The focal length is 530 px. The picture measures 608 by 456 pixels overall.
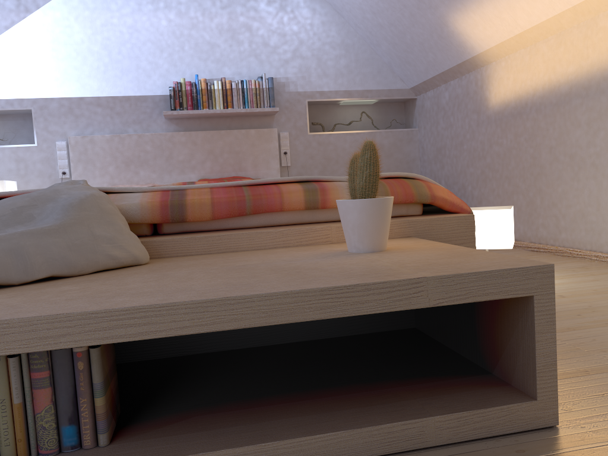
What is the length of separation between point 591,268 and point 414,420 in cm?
203

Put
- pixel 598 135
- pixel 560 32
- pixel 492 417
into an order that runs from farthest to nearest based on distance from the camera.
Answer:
pixel 560 32, pixel 598 135, pixel 492 417

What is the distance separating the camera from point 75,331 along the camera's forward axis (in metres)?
0.80

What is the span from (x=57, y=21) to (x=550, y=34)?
11.6 ft

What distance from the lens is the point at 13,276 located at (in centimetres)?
108

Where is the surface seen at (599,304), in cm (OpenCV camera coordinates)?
(104, 27, 185)

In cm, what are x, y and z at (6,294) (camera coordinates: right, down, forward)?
(-56, 13, 100)

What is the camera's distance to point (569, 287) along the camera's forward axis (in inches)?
84.7

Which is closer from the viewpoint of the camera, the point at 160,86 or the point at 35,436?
the point at 35,436

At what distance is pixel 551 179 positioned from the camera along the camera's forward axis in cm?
305

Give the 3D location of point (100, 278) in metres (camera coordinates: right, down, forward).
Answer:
(-0.43, 0.11, 1.13)

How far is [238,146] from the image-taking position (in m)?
4.36

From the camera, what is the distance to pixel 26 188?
4144 millimetres

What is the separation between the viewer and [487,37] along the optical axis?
11.1 feet

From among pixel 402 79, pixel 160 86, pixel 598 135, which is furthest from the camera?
pixel 402 79

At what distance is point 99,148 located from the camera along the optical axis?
163 inches

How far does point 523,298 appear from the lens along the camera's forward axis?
3.22 feet

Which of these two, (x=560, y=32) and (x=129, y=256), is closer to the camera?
(x=129, y=256)

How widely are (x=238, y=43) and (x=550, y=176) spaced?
106 inches

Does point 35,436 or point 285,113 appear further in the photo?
point 285,113

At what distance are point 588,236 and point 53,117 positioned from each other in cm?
385

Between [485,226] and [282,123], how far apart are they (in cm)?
262

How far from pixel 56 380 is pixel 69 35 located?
398cm
